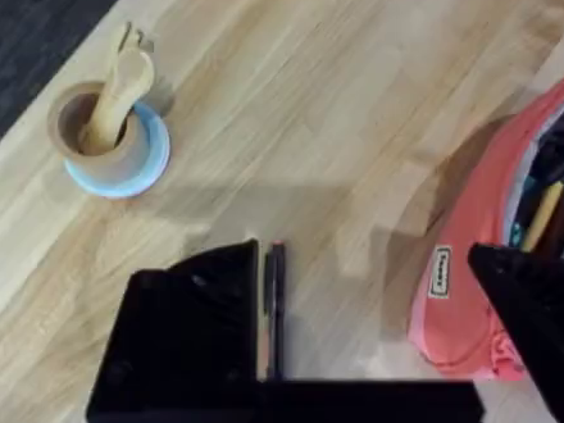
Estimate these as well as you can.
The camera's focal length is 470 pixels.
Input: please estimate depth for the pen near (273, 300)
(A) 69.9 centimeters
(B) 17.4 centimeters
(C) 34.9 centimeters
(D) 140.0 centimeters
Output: C
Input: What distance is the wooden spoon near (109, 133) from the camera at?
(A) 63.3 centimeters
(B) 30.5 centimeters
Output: B
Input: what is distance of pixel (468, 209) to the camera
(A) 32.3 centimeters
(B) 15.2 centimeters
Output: A
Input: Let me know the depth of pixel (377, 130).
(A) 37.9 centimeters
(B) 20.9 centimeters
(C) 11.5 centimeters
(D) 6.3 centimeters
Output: A
